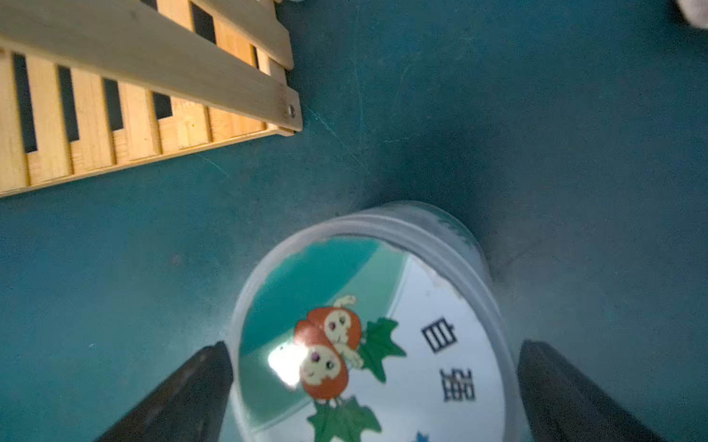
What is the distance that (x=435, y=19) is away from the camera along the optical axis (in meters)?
0.159

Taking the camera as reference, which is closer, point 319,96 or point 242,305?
point 242,305

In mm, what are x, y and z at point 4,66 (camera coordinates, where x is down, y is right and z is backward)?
(-89, -215, -199)

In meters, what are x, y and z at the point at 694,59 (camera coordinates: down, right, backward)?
(-0.072, 0.164, -0.138)

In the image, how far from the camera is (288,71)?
178 millimetres

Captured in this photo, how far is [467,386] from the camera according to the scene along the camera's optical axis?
0.085 m

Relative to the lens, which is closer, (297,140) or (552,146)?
(552,146)

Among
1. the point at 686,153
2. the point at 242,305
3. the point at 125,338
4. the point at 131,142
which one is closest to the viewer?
the point at 242,305

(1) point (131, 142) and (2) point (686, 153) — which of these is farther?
(1) point (131, 142)

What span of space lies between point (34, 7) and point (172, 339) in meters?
0.191

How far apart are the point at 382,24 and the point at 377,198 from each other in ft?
0.291

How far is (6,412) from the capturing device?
0.243 meters

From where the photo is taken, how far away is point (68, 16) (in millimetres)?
66

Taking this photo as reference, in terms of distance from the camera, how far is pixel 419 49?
0.162 m

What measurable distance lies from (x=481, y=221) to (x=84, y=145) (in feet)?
0.757

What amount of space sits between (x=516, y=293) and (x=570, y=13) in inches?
5.36

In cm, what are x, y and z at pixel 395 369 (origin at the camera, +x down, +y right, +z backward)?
(3.6, 1.1, -8.9)

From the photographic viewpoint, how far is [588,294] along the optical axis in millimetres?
160

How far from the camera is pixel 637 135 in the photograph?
14.7 cm

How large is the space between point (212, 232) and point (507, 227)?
168 millimetres

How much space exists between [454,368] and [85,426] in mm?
261

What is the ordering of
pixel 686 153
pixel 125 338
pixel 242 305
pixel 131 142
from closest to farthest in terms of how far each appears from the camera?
pixel 242 305 → pixel 686 153 → pixel 131 142 → pixel 125 338

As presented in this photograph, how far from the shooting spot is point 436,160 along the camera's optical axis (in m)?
0.167
